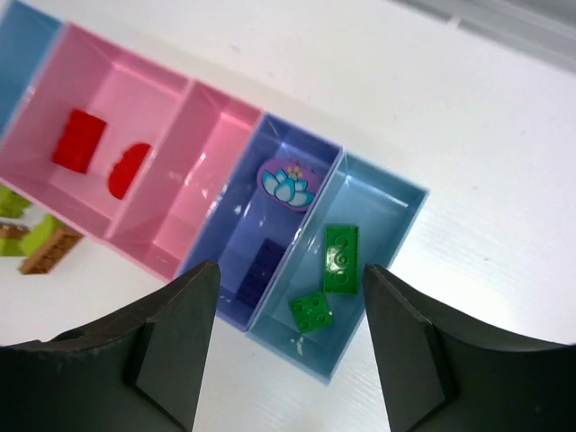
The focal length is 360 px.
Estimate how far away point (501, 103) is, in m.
0.339
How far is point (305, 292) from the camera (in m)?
0.343
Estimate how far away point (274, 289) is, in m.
0.290
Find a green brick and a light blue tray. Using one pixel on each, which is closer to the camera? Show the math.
Green brick: pixel (340, 269), depth ≈ 33.0 cm
Light blue tray: pixel (29, 31), depth ≈ 37.9 cm
Compare the depths: 33.0 < 37.9
Closer to the camera: green brick
